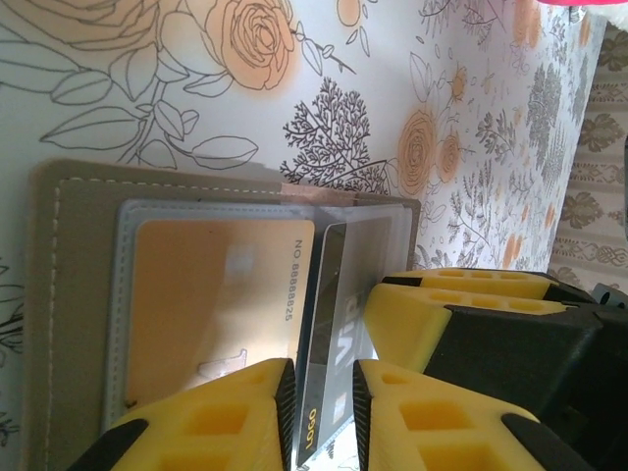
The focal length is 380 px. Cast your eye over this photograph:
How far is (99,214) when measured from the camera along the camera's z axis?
72mm

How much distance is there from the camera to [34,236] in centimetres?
6.7

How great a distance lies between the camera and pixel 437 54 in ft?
0.579

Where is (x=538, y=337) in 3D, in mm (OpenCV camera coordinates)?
(59, 27, 101)

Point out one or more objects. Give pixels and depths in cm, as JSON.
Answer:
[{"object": "grey card holder", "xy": [74, 294], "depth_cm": 7.1}, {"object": "gold card", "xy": [216, 294], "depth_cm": 9.2}, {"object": "dark card", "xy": [329, 324], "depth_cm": 13.0}]

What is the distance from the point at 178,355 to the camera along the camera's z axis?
0.088m

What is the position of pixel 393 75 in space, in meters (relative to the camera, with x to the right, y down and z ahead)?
(0.030, -0.064, 0.151)

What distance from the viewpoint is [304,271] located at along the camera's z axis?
4.52 inches

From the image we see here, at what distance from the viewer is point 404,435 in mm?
58

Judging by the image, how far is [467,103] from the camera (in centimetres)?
21.9

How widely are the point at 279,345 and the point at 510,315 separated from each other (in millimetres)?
67

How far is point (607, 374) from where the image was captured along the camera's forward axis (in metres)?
0.102

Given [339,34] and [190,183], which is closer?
[190,183]

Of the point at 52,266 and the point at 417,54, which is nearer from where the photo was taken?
the point at 52,266

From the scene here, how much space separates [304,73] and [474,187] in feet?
0.600

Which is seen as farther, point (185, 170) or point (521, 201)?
point (521, 201)

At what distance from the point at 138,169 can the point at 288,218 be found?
42mm

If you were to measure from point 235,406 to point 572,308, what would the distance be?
0.101 m
